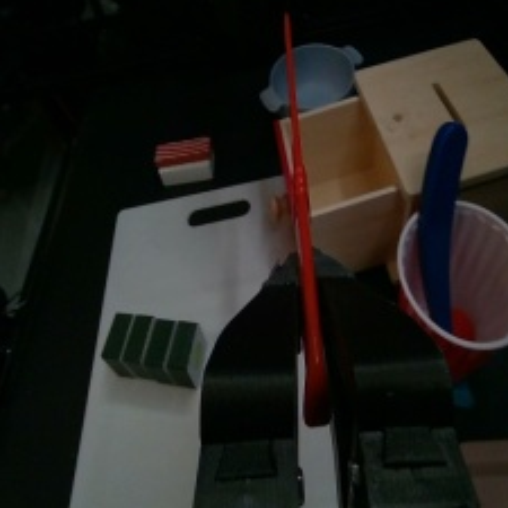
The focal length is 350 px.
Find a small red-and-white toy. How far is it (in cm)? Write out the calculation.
Position in the image: (184, 156)
Edge pixels: (155, 167), (213, 157)
Size in pixels = sqrt((213 - 155)^2 + (167 - 157)^2) = 59 px
Real size ≈ 8.0 cm
Depth = focal length * real size / size in pixels = 350 * 8.0 / 59 = 47.5 cm
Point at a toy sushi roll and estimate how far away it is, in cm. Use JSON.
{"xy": [152, 346], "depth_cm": 33.4}
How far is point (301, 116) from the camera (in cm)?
39.5
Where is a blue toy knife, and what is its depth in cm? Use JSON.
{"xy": [441, 199], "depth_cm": 27.3}
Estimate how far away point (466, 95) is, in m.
0.360
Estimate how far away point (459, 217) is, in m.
0.300
